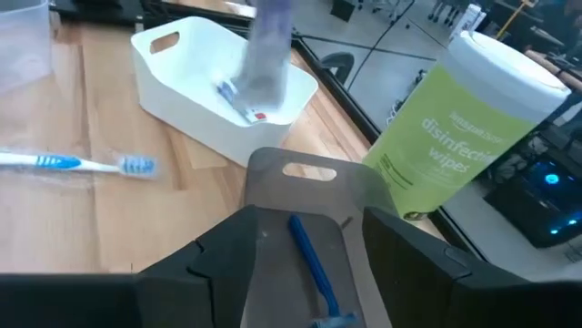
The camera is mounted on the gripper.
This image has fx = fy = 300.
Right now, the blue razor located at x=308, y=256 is 18.7cm from the gripper tips.
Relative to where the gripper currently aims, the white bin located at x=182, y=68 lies 15.9cm left and 3.8cm up.
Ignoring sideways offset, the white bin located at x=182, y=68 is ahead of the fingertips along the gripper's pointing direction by 33.5cm.
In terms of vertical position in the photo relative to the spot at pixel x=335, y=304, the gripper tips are further up.
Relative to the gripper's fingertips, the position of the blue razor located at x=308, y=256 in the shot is lower.
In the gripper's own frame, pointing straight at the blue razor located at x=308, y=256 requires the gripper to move down.
